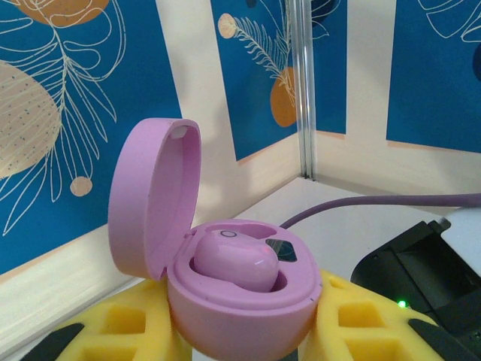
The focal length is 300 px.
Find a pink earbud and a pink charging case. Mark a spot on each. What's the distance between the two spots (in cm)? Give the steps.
Pink earbud: pixel (229, 256), depth ≈ 6.8 cm
Pink charging case: pixel (231, 323), depth ≈ 5.9 cm
Difference in the image plane ≈ 1.1 cm
Depth difference = 6.8 - 5.9 = 0.9 cm
Distance = √(difference in the image plane² + depth difference²) = √(1.1² + 0.9²) = 1.4 cm
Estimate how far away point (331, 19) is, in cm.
72.7
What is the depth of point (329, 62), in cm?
77.4
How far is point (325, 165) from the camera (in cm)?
91.3
